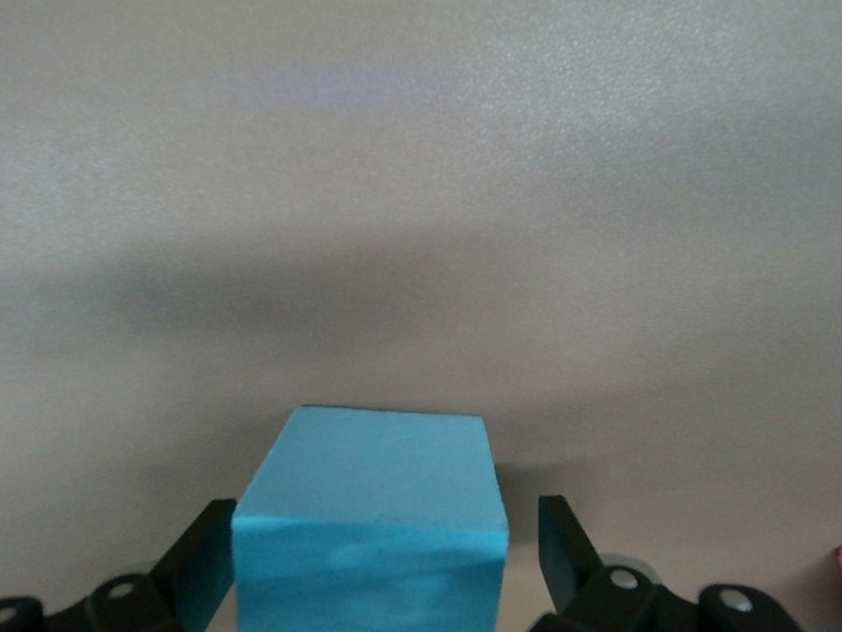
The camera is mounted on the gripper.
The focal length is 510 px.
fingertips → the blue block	6 centimeters
